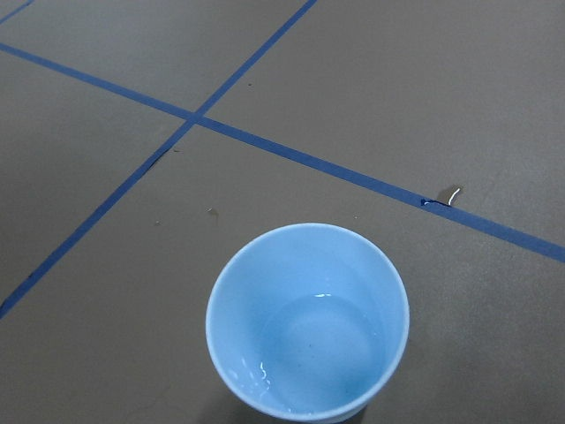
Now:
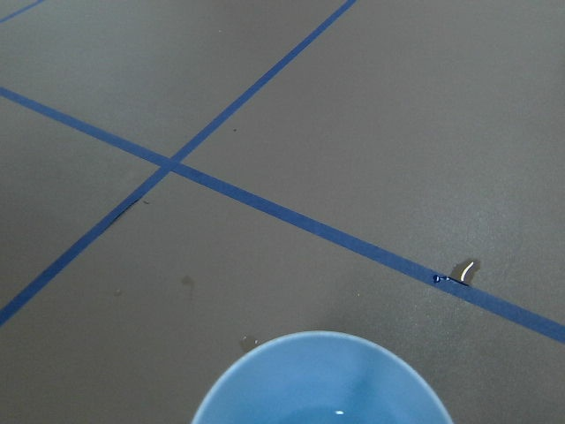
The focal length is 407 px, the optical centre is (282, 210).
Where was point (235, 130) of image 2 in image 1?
[250, 84]
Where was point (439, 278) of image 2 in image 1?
[426, 202]
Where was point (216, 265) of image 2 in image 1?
[237, 199]
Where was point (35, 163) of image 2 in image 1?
[80, 123]
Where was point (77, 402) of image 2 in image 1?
[131, 305]
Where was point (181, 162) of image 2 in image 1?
[204, 115]
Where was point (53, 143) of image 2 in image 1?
[93, 105]
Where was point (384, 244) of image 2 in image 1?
[380, 176]
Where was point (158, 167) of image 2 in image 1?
[184, 121]
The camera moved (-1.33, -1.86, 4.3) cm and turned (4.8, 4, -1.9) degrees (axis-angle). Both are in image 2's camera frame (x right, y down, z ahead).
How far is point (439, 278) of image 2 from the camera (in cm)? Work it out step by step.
Match in image 1: (426, 202)
Lens distortion: small
With the camera's turn undone = (426, 202) rotated by (-4.8, -4, 1.9) degrees = (395, 240)
Shift in x = 395 − 439 = -44 px
Pixels from centre = 395 − 282 = 113 px
Depth = (focal length × move right − pixels from centre × move ahead) / shift = (407 × (-1.33) − 113 × 4.3) / (-44) = (-541.31 − 485.9) / (-44) = -1027.21 / (-44) = 23.3 cm
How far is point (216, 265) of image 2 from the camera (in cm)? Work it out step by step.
Match in image 1: (237, 199)
Lens distortion: small
With the camera's turn undone = (237, 199) rotated by (-4.8, -4, 1.9) degrees = (208, 231)
Shift in y = 231 − 265 = -34 px
Pixels from centre = 231 − 210 = 21 px
Depth = (focal length × move down − pixels from centre × move ahead) / shift = (407 × (-1.86) − 21 × 4.3) / (-34) = (-757.02 − 90.3) / (-34) = -847.32 / (-34) = 24.9 cm
